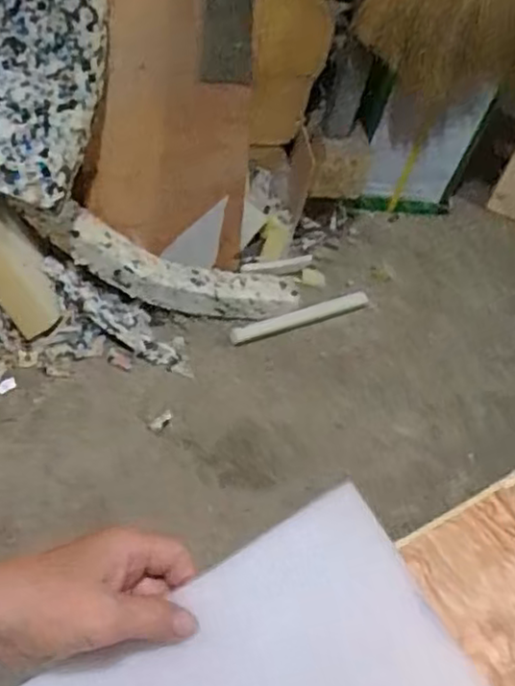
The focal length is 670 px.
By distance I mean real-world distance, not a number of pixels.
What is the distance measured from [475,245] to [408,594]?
1.164 m

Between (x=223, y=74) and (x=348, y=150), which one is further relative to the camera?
(x=348, y=150)

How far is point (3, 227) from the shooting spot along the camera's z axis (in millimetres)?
942

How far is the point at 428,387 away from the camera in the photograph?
1106 mm

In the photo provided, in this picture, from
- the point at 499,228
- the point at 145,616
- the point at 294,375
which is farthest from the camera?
the point at 499,228

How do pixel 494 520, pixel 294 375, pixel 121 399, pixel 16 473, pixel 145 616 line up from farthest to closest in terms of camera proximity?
pixel 294 375 > pixel 121 399 > pixel 16 473 > pixel 494 520 > pixel 145 616

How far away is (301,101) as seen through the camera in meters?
1.160

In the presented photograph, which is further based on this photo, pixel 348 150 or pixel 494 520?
pixel 348 150

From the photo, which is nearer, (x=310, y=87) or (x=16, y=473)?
(x=16, y=473)

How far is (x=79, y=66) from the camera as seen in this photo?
0.876 m

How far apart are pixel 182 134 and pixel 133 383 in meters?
0.388

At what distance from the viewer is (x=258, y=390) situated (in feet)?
3.373

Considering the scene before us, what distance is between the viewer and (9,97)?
2.923 ft

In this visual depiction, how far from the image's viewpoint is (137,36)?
97.4 cm

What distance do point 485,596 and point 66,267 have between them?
0.728m

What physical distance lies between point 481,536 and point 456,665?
0.180 meters

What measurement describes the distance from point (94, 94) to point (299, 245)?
0.491 metres

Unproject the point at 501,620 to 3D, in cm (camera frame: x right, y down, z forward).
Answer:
(17.6, 20.7, 51.0)

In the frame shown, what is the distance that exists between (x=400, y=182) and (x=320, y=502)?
107.0 cm

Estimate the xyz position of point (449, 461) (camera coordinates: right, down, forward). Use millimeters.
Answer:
(269, 177, 1010)

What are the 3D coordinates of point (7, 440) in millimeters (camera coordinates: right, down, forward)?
(-348, 135, 873)

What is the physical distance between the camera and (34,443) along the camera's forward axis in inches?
34.63

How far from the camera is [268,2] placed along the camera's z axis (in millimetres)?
1034
